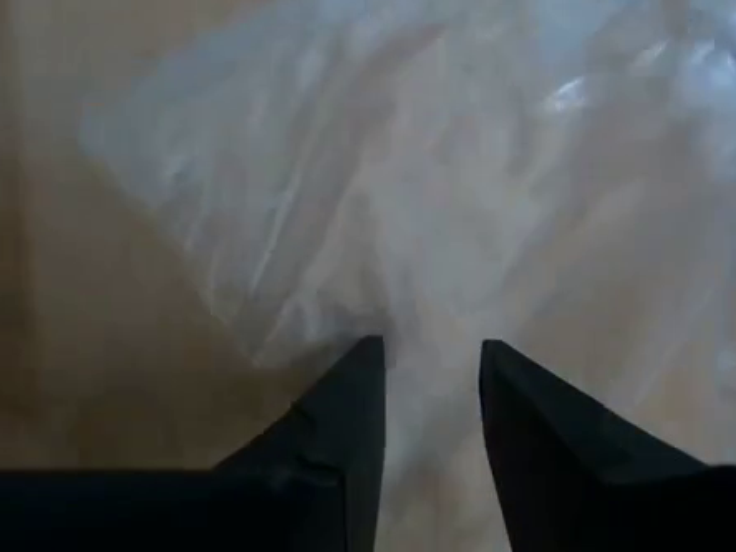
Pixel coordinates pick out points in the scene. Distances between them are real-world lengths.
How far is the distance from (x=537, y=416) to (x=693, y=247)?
0.473ft

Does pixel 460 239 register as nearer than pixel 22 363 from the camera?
No

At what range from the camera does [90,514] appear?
0.037 meters

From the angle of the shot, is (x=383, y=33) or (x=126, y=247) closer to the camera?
(x=126, y=247)

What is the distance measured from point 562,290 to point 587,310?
13 millimetres

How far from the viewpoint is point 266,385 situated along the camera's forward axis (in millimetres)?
106

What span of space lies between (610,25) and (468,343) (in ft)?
0.339

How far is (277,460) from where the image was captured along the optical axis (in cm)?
6.1

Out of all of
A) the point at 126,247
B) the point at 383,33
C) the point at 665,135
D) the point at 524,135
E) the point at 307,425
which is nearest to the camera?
the point at 307,425

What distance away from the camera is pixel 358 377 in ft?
0.279

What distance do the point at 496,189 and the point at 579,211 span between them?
0.032 metres

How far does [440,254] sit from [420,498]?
0.185 ft

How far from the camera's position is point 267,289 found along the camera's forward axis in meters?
0.105

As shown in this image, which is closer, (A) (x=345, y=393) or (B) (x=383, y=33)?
(A) (x=345, y=393)

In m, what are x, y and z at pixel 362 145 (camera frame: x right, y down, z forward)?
(-0.001, -0.028, 0.114)

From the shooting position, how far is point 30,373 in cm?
8.6

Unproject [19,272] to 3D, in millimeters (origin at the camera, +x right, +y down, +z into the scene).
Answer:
(-55, -1, 84)

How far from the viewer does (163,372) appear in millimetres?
96

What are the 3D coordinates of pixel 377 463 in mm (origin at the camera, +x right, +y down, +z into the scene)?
(2, 31, 89)

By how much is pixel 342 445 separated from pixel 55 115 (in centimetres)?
6.9

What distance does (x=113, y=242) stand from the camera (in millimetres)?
91

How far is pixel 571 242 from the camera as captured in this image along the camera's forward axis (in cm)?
14.8

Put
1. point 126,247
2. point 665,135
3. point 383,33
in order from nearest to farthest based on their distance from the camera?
point 126,247 → point 383,33 → point 665,135
